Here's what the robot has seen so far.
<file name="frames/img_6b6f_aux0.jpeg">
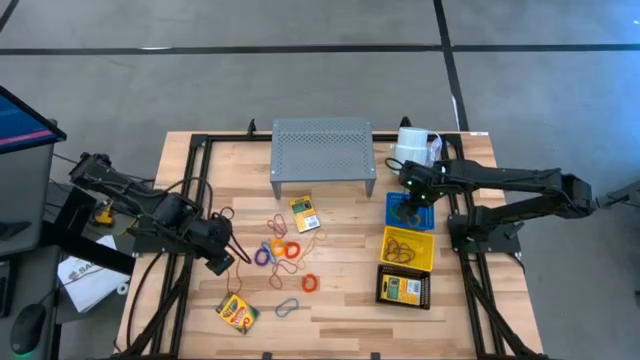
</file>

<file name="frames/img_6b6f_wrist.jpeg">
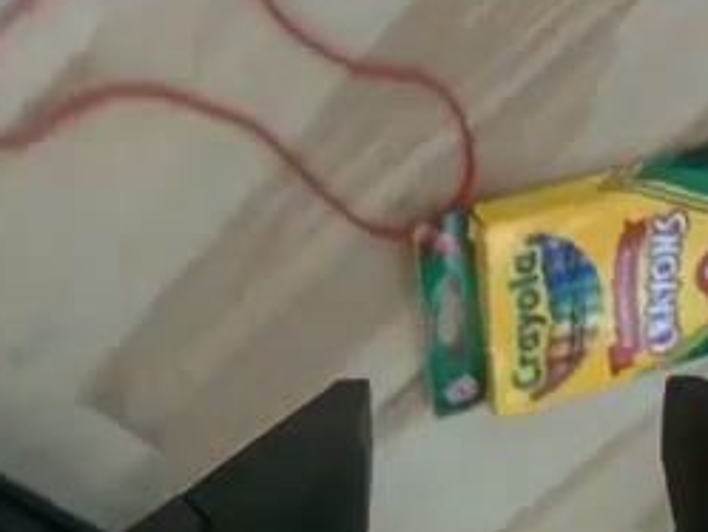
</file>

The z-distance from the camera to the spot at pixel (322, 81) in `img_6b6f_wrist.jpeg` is 24 cm.
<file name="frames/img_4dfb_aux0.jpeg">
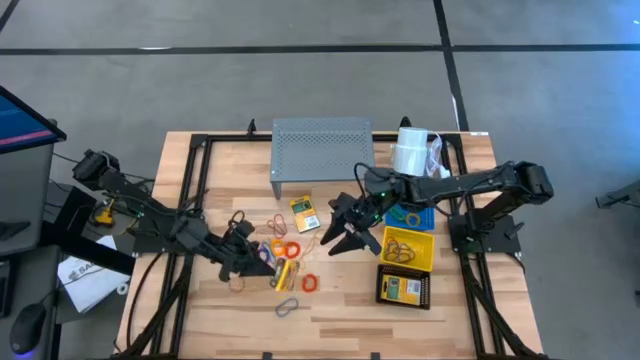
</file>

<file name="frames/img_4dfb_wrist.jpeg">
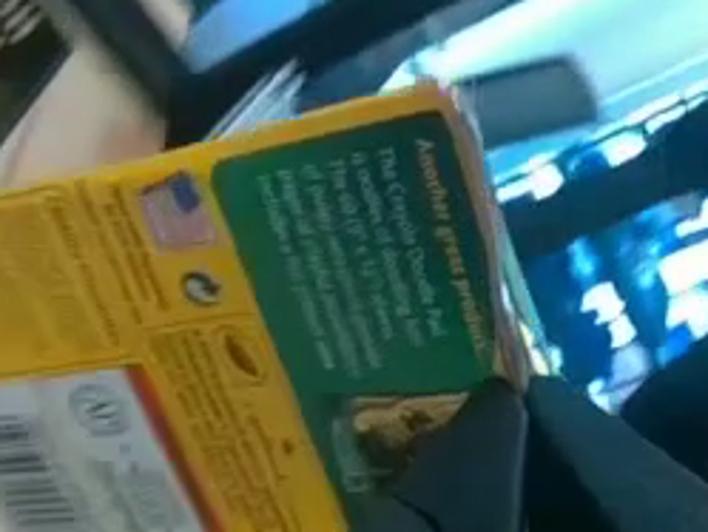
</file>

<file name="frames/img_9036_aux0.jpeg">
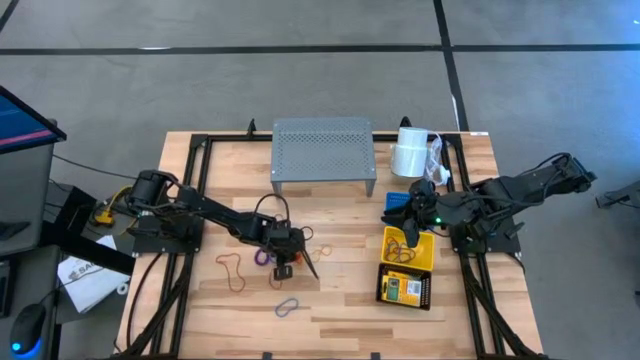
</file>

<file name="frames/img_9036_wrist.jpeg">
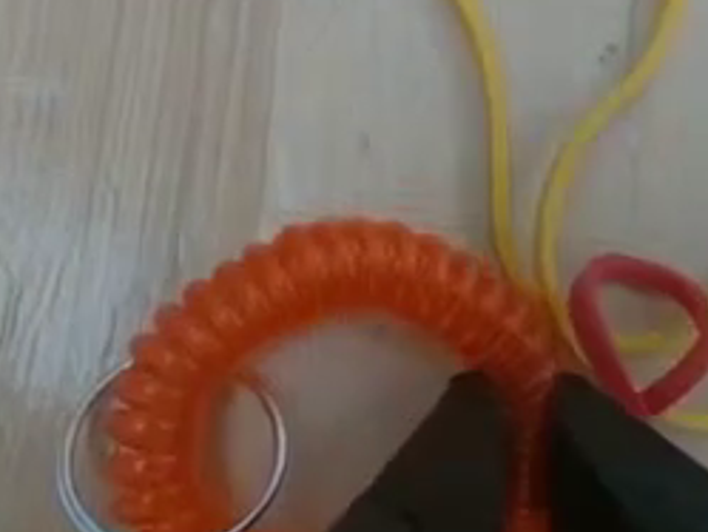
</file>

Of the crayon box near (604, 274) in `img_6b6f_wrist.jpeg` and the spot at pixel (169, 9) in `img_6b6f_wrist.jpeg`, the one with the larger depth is the crayon box near (604, 274) in `img_6b6f_wrist.jpeg`.
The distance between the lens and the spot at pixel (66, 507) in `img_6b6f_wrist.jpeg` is 28 cm.
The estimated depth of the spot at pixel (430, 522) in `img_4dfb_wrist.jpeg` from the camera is 7 cm.
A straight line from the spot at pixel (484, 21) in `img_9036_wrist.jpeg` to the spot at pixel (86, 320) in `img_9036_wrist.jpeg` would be 6 cm long.
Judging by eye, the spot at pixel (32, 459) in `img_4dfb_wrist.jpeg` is 15 cm from the camera.
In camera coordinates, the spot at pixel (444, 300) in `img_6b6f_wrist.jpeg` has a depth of 27 cm.
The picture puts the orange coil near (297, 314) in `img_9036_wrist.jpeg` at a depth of 10 cm.
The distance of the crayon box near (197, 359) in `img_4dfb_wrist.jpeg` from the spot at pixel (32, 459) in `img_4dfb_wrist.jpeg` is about 4 cm.
